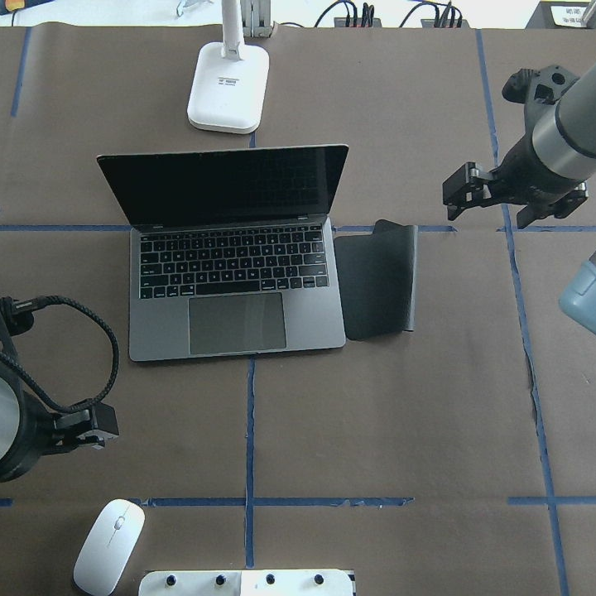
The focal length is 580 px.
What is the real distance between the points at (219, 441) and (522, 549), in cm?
41.2
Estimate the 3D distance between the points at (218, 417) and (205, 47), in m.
0.631
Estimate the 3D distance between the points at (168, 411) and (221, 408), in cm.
7.3
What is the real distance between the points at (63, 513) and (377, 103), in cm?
79.3
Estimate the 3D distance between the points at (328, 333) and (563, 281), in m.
0.366
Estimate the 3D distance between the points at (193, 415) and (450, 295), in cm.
41.5
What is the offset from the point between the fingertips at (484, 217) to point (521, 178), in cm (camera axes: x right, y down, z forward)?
-1.6, -2.0, -14.5
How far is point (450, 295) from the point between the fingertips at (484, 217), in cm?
15.7
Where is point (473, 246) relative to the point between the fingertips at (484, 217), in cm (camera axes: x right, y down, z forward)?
4.0, 2.3, 15.3
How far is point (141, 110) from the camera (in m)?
0.977
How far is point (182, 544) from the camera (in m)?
0.737
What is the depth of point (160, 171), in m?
0.899
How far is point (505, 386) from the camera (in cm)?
81.6
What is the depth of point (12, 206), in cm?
90.2
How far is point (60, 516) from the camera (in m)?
0.748
